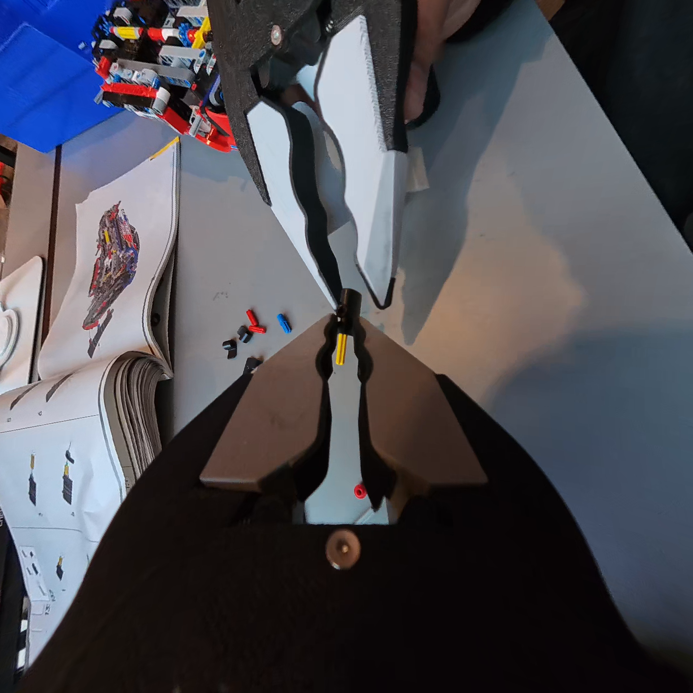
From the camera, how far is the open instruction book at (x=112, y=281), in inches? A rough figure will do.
about 12 inches
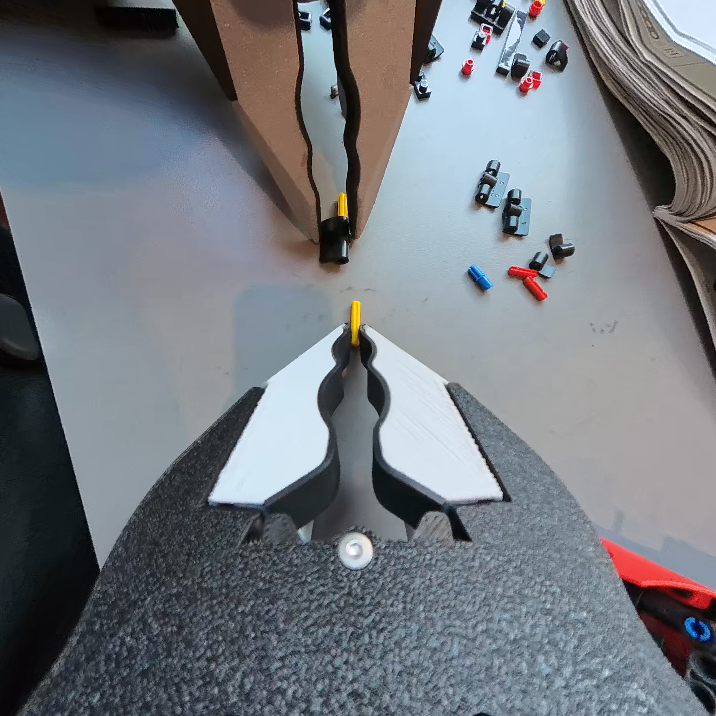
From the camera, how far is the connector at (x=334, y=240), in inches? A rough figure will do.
about 6 inches
